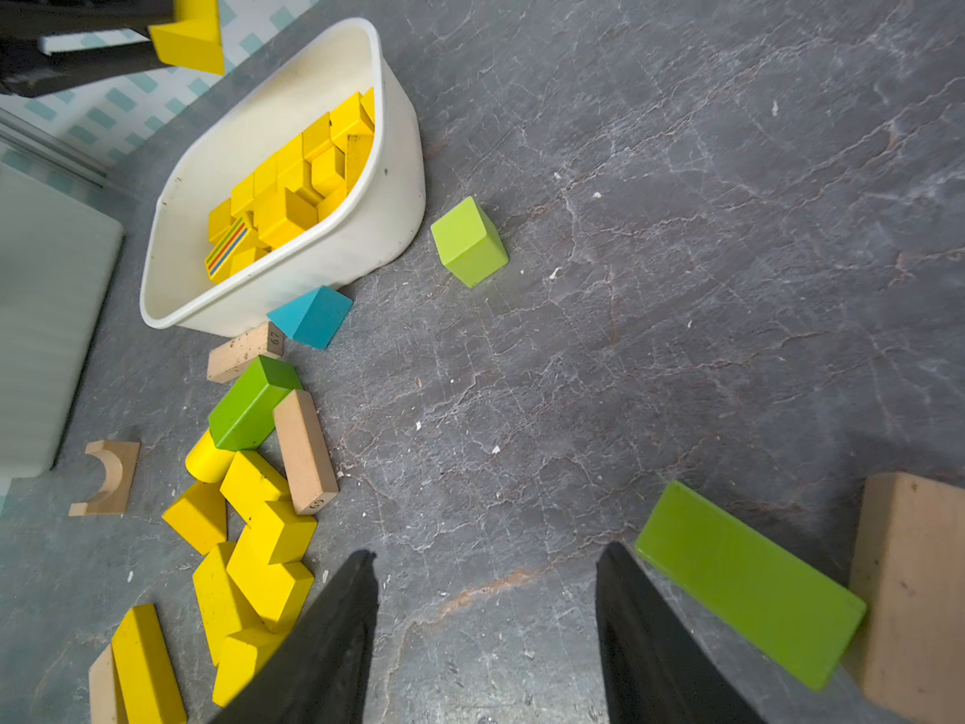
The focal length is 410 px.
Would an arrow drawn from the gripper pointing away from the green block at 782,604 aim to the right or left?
left

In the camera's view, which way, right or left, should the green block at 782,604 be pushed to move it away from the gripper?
right

